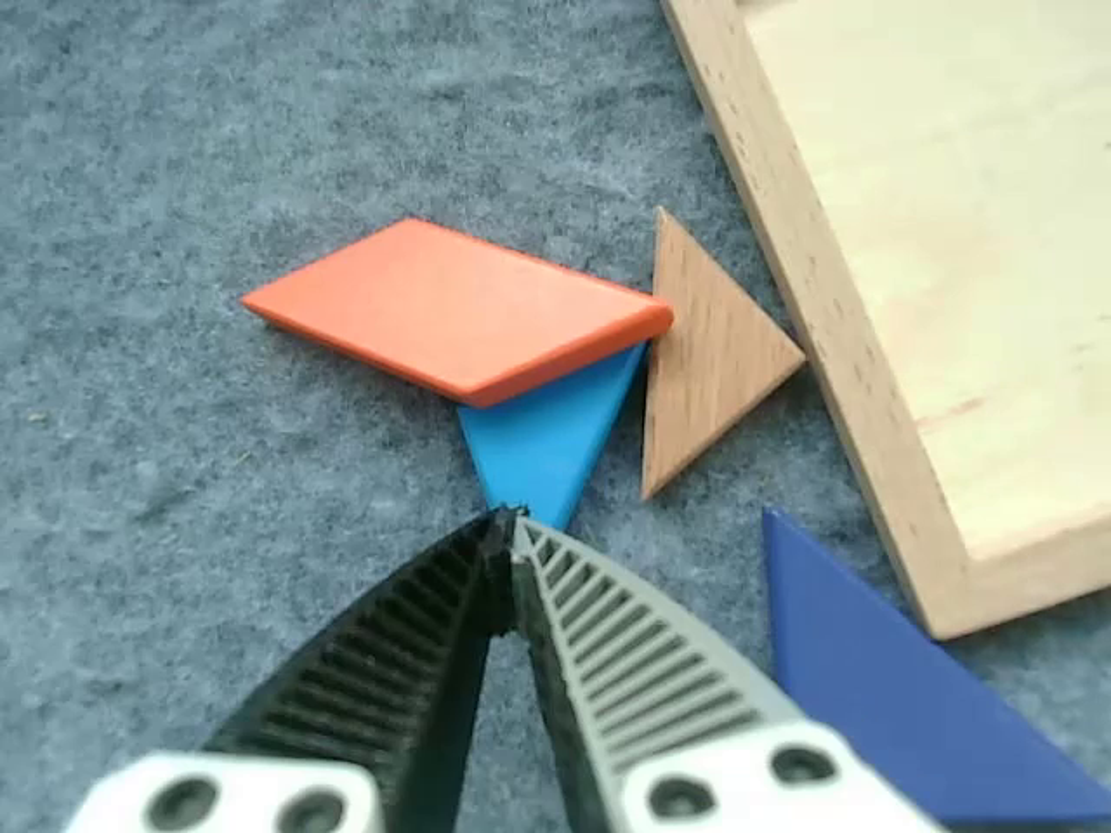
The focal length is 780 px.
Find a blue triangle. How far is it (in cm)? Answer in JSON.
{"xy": [858, 667], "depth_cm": 11.1}
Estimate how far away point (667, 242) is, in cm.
12.3
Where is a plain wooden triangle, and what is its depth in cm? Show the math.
Location: (723, 356)
Edge pixels: (652, 353), (803, 361)
Span in pixels = sqrt((803 - 652)**2 + (361 - 353)**2) = 151 px
Actual span ~ 2.2 cm
Distance from the camera = focal length * actual span / span in pixels = 780 * 2.2 / 151 = 11.4 cm
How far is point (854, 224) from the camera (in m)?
0.12
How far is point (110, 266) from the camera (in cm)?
14.7
